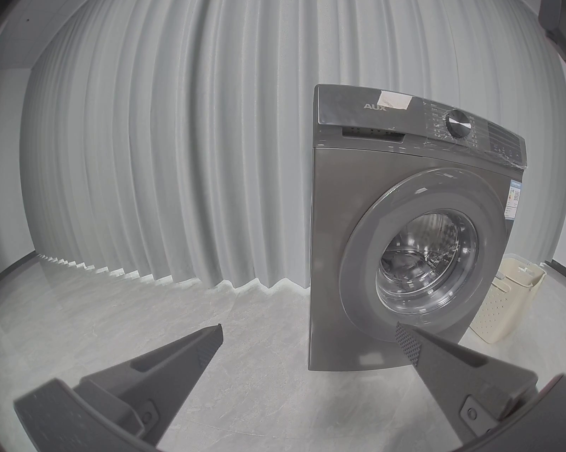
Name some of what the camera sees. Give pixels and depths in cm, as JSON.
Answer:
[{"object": "machine", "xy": [334, 247], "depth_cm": 37.4}]

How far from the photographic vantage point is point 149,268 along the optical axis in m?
1.129

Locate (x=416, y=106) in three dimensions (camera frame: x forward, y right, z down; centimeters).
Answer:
(25.7, 24.5, -23.3)

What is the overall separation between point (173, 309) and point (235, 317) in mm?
365

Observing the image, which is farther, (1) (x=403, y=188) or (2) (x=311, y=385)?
(2) (x=311, y=385)

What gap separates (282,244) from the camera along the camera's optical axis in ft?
3.270

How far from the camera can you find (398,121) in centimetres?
26.8

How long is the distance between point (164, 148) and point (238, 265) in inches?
30.08

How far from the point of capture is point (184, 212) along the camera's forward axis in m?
0.944

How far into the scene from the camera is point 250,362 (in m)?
0.601

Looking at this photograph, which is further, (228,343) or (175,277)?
(175,277)

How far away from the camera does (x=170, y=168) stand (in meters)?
0.904

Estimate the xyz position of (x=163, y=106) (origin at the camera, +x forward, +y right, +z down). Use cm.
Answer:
(78.5, -63.7, -62.5)

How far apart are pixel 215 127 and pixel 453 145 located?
0.882 m

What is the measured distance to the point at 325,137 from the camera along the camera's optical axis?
0.308m

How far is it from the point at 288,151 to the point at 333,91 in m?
0.542

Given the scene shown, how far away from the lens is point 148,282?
44.00 inches
